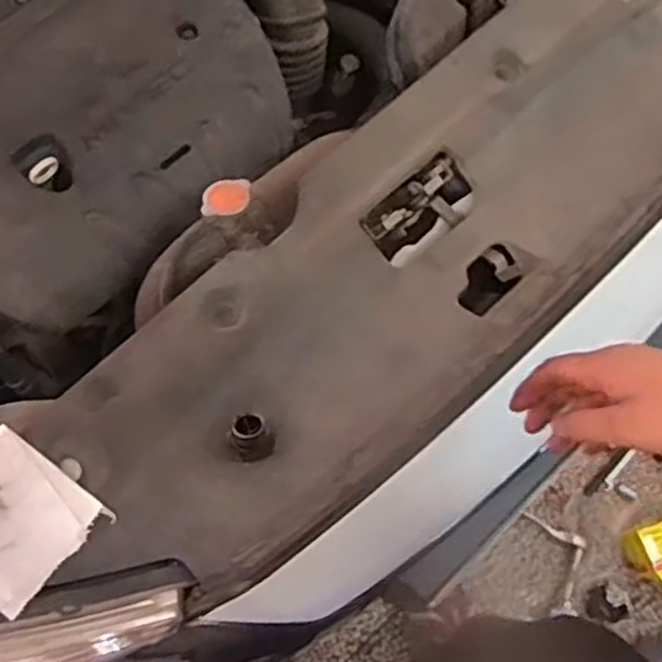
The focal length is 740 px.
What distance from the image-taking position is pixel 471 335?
701mm

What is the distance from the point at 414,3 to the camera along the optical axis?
0.841m

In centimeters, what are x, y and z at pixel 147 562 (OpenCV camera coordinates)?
(-16.1, 20.1, 60.5)

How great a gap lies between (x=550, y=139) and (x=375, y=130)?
170 millimetres

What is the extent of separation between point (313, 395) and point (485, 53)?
1.281 ft

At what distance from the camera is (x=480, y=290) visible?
762 millimetres

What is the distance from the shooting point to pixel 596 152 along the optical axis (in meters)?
0.802

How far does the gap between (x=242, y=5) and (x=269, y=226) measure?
0.244m

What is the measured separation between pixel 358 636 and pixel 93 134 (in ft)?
3.560

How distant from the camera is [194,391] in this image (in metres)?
0.639

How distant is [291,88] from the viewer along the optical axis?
0.887 m

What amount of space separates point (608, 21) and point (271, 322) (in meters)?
0.469

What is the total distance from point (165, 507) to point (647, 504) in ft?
4.146

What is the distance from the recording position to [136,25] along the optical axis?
79.6 centimetres

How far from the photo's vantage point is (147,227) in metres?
0.767

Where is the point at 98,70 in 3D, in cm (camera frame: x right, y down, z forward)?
(-24.4, -26.2, 75.5)

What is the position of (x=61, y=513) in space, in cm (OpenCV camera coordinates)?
(-23.0, 15.5, 58.2)

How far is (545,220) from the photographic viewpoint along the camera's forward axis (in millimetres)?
773
